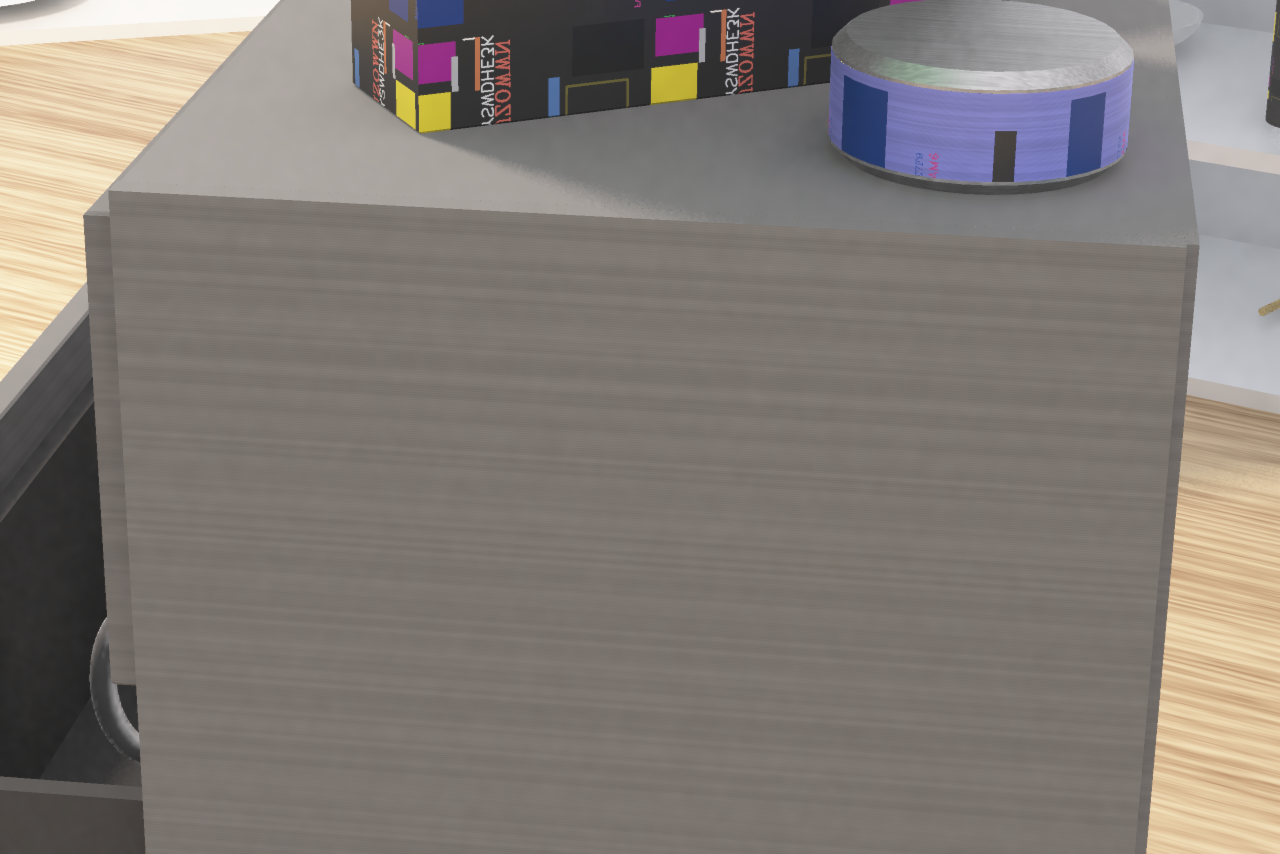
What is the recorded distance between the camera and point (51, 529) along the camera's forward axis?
1175 millimetres

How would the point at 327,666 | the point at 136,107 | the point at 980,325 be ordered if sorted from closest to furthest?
the point at 980,325 < the point at 327,666 < the point at 136,107

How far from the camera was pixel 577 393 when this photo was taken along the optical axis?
0.84m

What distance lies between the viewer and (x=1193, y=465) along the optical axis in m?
1.91

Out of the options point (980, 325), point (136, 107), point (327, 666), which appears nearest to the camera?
point (980, 325)

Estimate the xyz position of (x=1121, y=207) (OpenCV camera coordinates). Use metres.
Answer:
(0.131, -0.060, 0.837)

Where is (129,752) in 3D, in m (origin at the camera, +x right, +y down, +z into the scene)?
(-0.188, 0.120, 1.135)

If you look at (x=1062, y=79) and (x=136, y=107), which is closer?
(x=1062, y=79)

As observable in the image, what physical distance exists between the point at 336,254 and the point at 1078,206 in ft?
0.66

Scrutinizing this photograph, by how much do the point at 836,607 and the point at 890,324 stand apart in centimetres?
8.6

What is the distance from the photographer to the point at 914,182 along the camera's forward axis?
2.782 feet

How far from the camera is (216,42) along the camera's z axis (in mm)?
2767

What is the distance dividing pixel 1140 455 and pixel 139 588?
0.29m

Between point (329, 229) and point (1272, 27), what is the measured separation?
4.851 ft

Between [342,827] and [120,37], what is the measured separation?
1.96 meters

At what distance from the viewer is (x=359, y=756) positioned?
35.28 inches

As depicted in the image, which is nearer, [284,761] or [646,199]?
[646,199]

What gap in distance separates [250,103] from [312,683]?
0.572ft

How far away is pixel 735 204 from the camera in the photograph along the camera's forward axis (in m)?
0.83

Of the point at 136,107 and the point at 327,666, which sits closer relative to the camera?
the point at 327,666

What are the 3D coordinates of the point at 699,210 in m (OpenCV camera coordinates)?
(0.016, -0.058, 0.830)

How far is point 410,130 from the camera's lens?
0.89 meters

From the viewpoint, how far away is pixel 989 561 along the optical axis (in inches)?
33.36
